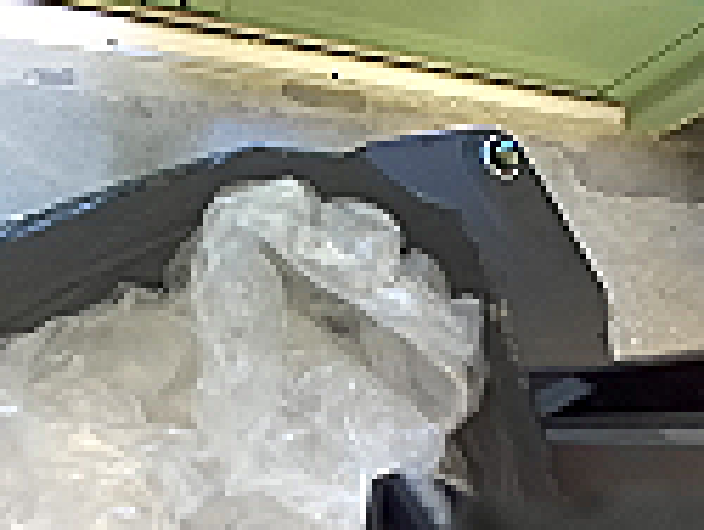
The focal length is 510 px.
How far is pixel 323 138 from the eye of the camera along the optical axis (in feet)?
2.878

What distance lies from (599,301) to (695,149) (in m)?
1.027

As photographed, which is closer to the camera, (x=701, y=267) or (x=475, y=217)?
(x=475, y=217)

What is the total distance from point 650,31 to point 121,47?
41.34 inches

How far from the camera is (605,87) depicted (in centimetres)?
128.2

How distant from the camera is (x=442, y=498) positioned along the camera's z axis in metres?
0.098

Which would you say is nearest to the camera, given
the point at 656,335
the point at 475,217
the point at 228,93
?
the point at 475,217

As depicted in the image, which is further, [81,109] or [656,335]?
[656,335]

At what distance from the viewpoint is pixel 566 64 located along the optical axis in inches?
46.78

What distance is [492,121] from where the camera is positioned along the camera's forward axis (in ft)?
3.532

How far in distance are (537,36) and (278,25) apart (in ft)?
1.781

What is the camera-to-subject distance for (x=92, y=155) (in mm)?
709

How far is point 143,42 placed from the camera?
0.784 metres

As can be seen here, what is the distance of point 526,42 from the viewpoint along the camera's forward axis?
1093mm

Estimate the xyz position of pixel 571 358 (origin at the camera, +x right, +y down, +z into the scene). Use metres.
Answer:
(0.233, 0.099, 0.563)

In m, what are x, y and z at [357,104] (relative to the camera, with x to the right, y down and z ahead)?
(0.009, -0.291, 0.930)

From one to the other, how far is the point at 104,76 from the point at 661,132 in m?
1.256
